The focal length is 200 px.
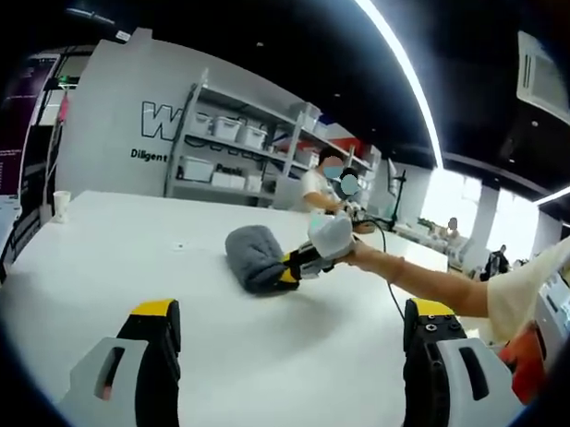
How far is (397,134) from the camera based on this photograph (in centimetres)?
392.9

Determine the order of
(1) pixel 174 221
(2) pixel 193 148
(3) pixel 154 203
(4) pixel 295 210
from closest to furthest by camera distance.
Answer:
(1) pixel 174 221, (3) pixel 154 203, (4) pixel 295 210, (2) pixel 193 148

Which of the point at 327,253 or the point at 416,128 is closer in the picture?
the point at 327,253

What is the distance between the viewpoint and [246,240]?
45.2 cm

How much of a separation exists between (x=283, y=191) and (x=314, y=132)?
1595mm

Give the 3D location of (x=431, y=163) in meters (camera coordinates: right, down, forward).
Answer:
(4.528, -1.576, 4.674)

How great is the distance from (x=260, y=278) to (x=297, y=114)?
10.112 feet

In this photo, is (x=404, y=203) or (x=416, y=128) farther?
(x=404, y=203)

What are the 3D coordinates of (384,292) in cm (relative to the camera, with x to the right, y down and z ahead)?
(29.5, 23.5, 49.3)

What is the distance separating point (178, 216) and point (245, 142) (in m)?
1.78

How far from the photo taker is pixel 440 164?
4025 mm

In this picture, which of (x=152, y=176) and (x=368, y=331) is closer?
(x=368, y=331)

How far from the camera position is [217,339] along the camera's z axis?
22.9 centimetres

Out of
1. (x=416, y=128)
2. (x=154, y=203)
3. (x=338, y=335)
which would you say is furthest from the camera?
(x=416, y=128)

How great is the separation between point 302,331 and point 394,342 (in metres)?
0.19

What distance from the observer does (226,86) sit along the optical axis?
2.38 meters

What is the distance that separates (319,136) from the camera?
3.04 m

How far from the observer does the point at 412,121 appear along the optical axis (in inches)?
122.09

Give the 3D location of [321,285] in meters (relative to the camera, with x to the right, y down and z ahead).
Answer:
(0.095, 0.187, 0.479)

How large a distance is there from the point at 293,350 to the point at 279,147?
337.9 centimetres

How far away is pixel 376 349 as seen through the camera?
0.856 ft

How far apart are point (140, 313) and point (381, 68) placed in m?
3.19

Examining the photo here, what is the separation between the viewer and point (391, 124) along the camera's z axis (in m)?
3.59
